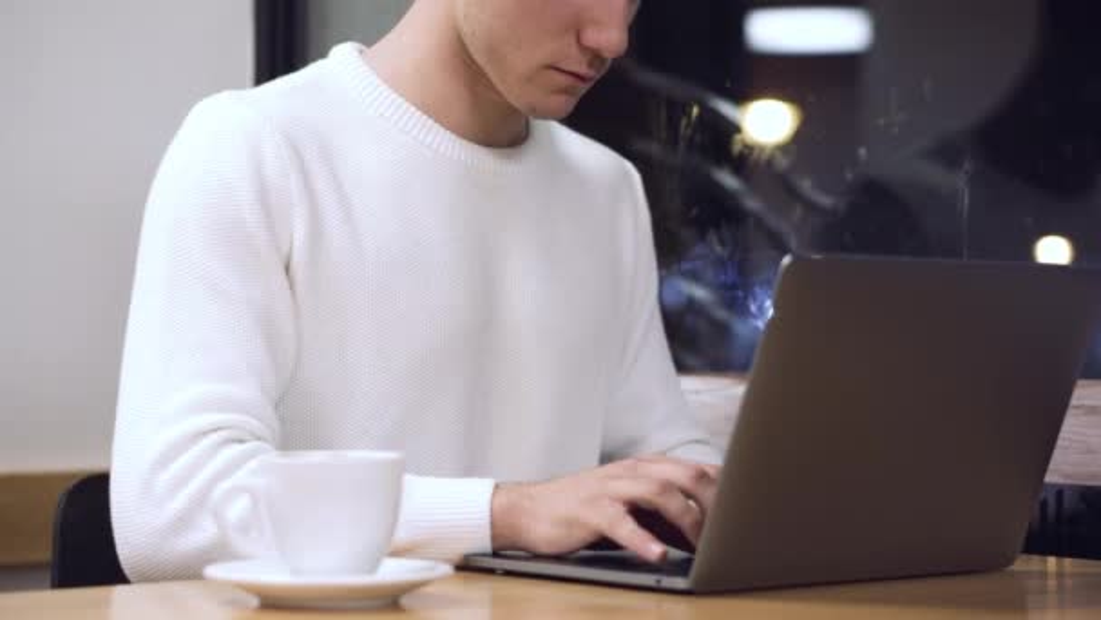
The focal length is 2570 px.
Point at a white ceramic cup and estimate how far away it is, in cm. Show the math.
Position in the image: (315, 510)
Opposite edges: (214, 517), (399, 503)
Size in pixels = sqrt((399 - 214)^2 + (517 - 503)^2) = 186 px
Physical size: about 11.3 cm
Depth = focal length * physical size / size in pixels = 2570 * 11.3 / 186 = 156.1 cm
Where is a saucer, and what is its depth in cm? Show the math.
Position in the image: (326, 586)
Opposite edges: (205, 577), (453, 571)
Size in pixels = sqrt((453 - 205)^2 + (577 - 571)^2) = 248 px
Physical size: about 14.9 cm
Depth = focal length * physical size / size in pixels = 2570 * 14.9 / 248 = 154.4 cm
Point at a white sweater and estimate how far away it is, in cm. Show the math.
Position in the image: (382, 310)
Opposite edges: (127, 332), (654, 289)
Size in pixels = sqrt((654 - 127)^2 + (332 - 289)^2) = 529 px
Physical size: about 44.2 cm
Depth = focal length * physical size / size in pixels = 2570 * 44.2 / 529 = 214.7 cm
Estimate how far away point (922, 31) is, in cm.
238.9
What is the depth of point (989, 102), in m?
2.316
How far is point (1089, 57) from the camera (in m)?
2.243
